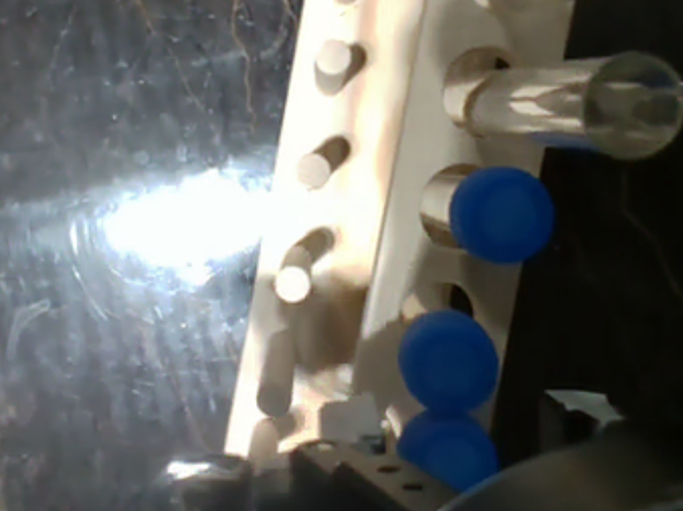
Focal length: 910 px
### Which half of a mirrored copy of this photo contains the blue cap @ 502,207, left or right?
Left

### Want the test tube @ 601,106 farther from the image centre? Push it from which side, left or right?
Left

